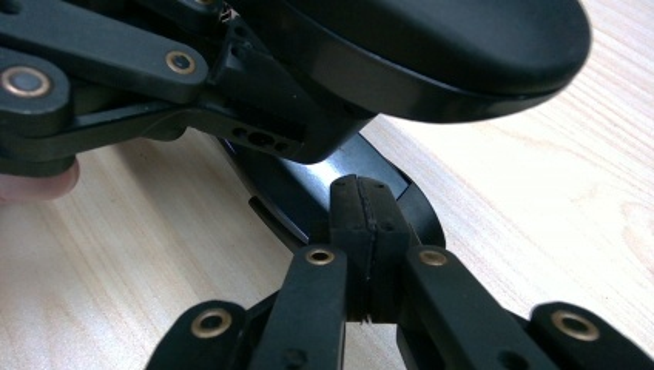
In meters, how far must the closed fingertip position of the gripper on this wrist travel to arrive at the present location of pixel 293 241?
0.024

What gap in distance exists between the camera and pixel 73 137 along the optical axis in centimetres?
6.2

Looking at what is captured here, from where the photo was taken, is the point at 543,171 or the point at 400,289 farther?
the point at 543,171

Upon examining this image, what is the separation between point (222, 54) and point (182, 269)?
0.075 metres

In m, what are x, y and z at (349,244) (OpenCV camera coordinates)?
(0.005, 0.013, 0.072)

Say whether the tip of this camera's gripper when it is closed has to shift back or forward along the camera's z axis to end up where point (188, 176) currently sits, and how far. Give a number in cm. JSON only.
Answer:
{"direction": "forward", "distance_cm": 2.2}

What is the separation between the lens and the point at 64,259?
115mm

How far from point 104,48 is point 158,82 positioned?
0.010m

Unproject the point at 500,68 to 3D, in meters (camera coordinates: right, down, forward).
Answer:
(0.029, -0.019, 0.056)

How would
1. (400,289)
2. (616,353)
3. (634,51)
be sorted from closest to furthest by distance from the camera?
(616,353)
(400,289)
(634,51)

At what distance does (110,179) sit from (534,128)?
0.626 ft

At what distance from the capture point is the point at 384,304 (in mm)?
73

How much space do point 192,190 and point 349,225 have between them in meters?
0.082

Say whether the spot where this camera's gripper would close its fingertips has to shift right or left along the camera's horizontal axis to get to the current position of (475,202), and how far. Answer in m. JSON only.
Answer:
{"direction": "right", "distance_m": 0.053}

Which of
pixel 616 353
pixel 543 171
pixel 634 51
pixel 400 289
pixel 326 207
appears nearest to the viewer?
pixel 616 353

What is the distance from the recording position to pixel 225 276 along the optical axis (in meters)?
0.117

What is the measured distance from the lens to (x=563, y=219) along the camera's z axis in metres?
0.139

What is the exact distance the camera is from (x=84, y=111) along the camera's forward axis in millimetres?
66

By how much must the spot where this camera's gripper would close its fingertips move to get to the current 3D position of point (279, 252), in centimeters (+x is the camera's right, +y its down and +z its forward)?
(-2.6, 1.8, 1.0)

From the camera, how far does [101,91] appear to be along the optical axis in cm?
6.7

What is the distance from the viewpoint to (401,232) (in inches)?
2.76

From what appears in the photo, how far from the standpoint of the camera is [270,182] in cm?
11.9

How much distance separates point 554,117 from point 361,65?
154 millimetres

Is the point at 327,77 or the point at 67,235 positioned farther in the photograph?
the point at 67,235

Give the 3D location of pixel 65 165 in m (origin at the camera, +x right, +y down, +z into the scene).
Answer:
(-0.055, -0.004, 0.070)

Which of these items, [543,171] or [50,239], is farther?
[543,171]
